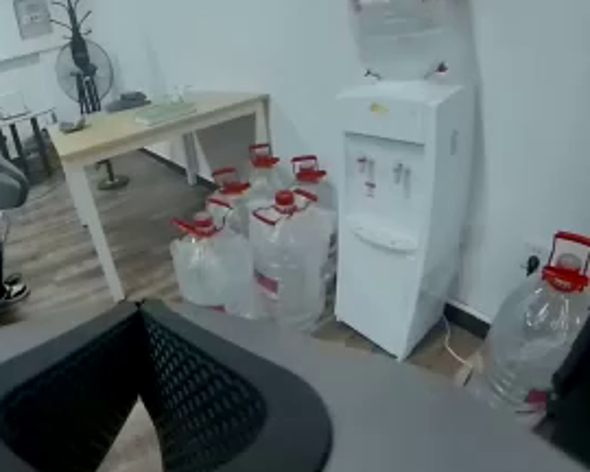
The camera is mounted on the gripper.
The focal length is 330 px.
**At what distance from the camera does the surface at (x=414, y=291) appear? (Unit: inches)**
41.0 inches

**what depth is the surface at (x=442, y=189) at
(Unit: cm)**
90.9 centimetres

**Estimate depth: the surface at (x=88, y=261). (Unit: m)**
1.691 metres

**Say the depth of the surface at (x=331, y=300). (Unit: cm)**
140.9 centimetres

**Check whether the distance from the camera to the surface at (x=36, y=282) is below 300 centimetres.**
yep

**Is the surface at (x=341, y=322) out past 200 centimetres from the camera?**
nope

